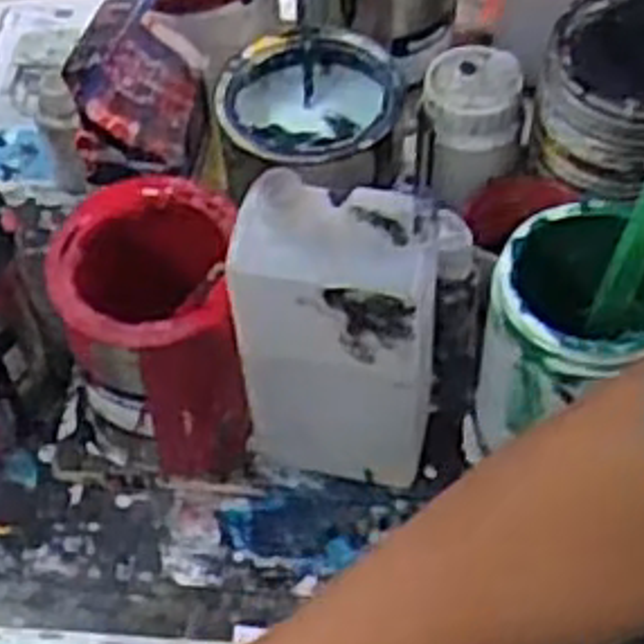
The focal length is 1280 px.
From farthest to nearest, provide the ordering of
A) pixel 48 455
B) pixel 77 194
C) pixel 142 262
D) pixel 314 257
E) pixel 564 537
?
pixel 77 194, pixel 48 455, pixel 142 262, pixel 314 257, pixel 564 537

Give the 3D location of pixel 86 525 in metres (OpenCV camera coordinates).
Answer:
(-0.140, 0.121, 0.754)

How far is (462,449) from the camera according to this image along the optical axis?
0.77 metres

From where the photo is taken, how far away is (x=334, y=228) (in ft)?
1.91

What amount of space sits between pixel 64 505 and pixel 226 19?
12.53 inches

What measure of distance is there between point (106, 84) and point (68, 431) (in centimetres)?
21.2

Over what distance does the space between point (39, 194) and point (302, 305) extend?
374 mm

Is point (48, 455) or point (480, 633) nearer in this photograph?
point (480, 633)

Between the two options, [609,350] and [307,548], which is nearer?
[609,350]

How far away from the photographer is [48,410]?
2.606 feet

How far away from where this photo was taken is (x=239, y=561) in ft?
2.43

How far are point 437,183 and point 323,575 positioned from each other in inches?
10.32

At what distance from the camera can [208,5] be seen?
79.6cm

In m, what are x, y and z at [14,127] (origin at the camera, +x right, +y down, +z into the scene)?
(-0.232, -0.147, 0.956)

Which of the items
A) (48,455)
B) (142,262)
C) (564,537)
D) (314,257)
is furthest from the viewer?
(48,455)

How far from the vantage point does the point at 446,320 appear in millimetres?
759

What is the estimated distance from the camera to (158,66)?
75.9 centimetres

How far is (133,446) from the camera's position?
76.0cm

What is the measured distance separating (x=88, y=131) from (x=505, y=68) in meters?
0.27

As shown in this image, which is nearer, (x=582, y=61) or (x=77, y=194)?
(x=582, y=61)

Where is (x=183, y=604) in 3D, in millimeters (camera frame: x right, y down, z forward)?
(-79, 161, 728)

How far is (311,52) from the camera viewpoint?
784 millimetres

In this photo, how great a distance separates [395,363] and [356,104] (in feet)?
0.67
